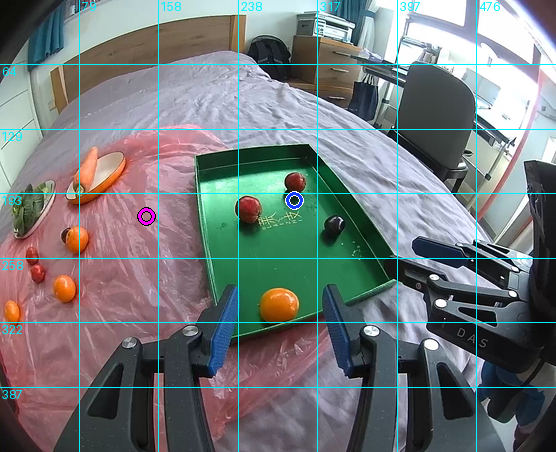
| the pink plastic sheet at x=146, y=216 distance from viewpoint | 264 millimeters |
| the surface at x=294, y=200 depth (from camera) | 326 millimeters |
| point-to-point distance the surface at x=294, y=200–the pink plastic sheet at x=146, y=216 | 225 millimeters |
